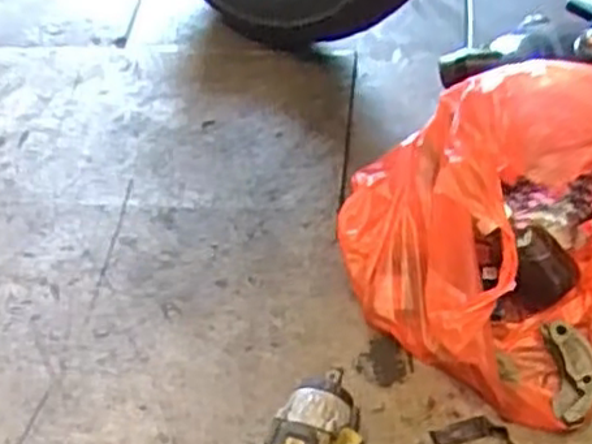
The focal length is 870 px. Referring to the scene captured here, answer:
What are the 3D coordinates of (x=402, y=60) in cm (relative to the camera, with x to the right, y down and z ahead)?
(12.3, -18.6, 101.4)

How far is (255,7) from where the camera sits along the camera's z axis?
101.8 cm

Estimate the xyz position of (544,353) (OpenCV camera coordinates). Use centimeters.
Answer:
(21.4, 11.3, 74.1)

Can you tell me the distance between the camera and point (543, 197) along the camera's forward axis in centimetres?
79.7

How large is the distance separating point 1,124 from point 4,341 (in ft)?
1.01

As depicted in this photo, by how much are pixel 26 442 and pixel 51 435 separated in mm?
22

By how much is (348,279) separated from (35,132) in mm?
430

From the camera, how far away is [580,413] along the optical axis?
0.70 metres

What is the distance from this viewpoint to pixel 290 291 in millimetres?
824

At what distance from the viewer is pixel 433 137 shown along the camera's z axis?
83.5 cm

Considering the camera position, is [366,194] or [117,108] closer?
[366,194]

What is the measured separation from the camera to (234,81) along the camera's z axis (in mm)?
1019

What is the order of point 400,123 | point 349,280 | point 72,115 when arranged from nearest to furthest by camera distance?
point 349,280 → point 400,123 → point 72,115

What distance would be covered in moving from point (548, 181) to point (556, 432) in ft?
0.76

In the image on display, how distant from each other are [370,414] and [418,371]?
2.34 inches

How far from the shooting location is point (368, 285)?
2.558 feet

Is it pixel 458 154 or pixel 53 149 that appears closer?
pixel 458 154

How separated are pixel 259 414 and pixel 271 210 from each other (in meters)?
0.23

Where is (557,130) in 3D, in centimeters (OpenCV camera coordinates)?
(23.7, -8.2, 78.9)

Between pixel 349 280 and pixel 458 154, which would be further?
pixel 349 280

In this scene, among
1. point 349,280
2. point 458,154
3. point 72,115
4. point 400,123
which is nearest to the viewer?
point 458,154

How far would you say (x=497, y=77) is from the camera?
0.81 metres

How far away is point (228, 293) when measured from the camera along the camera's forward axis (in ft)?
2.73
